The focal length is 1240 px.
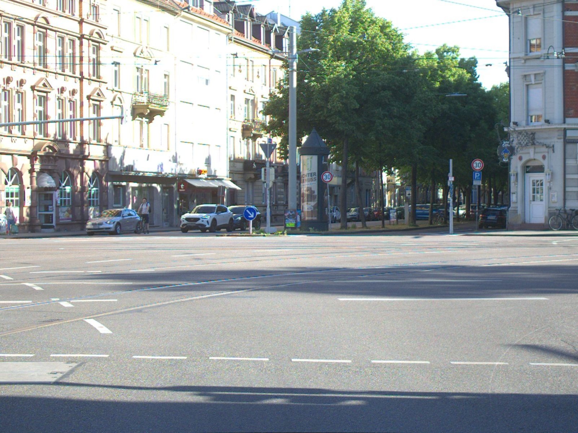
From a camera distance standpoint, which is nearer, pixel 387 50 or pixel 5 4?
pixel 5 4

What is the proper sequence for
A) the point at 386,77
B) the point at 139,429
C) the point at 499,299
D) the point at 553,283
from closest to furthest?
1. the point at 139,429
2. the point at 499,299
3. the point at 553,283
4. the point at 386,77

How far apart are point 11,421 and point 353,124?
60.3 metres

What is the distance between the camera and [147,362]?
35.0ft

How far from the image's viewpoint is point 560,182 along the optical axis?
189 feet

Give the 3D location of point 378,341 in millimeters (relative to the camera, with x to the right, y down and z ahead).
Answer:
(898, 1248, 12476)

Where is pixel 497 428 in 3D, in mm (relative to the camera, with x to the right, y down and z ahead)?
(1348, 1367, 8019)

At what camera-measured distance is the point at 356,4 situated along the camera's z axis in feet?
229

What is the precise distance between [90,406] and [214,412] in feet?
2.90

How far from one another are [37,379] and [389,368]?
3.00 metres

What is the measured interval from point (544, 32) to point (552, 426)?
52.7 metres

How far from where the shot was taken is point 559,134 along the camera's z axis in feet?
190

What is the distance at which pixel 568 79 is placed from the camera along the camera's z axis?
189 ft

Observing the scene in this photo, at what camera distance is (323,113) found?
225 feet

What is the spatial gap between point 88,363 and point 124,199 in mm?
67388

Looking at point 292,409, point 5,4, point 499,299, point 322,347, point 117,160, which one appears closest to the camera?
point 292,409

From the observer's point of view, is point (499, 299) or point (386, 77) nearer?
point (499, 299)

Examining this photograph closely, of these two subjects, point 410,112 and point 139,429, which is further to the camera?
point 410,112

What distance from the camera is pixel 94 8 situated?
73564mm

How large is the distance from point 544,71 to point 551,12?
2776 millimetres

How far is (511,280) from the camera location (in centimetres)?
2062

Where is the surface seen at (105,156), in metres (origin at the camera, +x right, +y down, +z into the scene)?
(-11.04, -3.62, 74.38)

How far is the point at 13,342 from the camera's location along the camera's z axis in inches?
468
